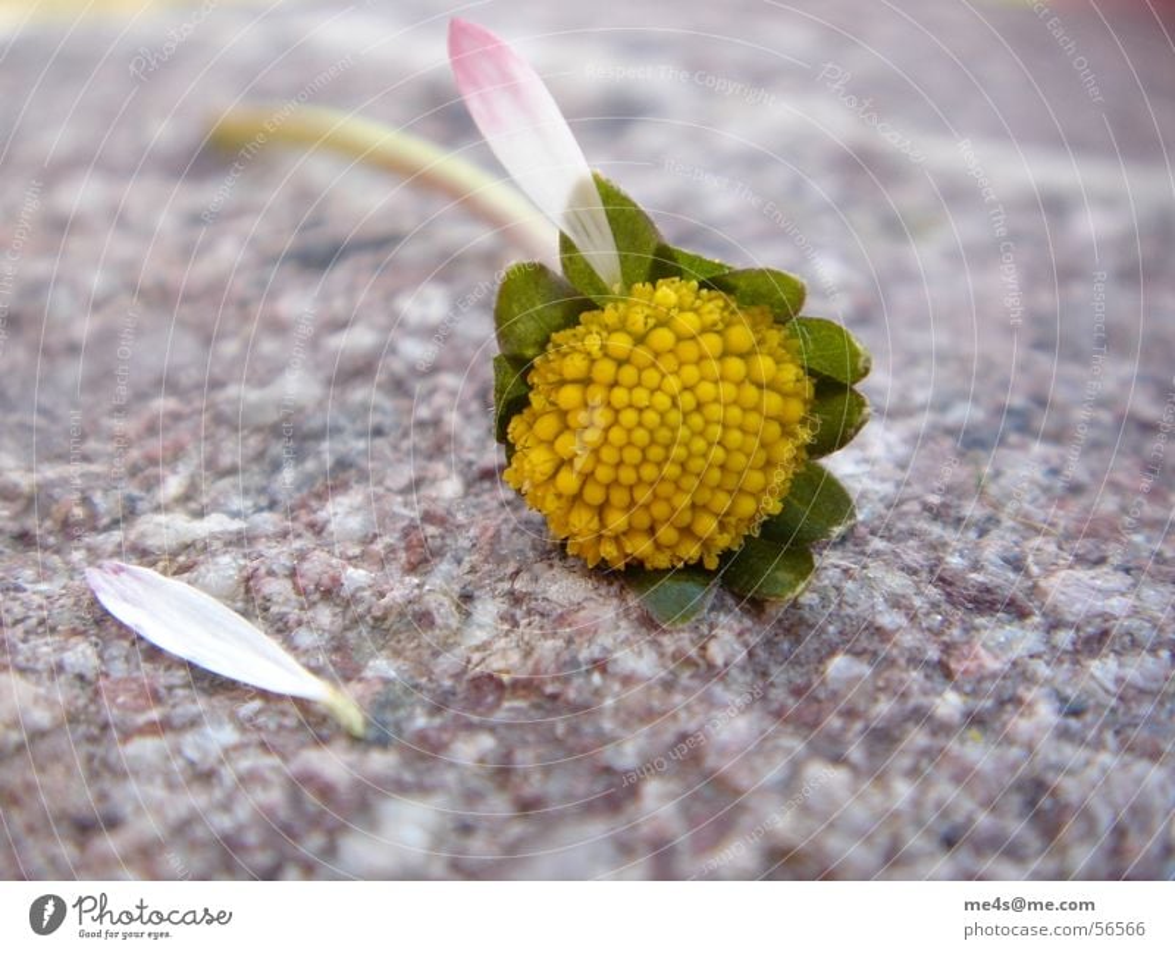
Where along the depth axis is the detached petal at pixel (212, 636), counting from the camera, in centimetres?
4.5
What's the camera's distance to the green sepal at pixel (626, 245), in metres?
0.043
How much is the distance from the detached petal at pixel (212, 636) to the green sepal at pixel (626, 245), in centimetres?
1.4
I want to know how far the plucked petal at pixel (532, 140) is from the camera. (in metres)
0.046
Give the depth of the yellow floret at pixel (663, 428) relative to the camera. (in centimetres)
4.2
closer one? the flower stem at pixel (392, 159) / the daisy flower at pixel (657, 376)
daisy flower
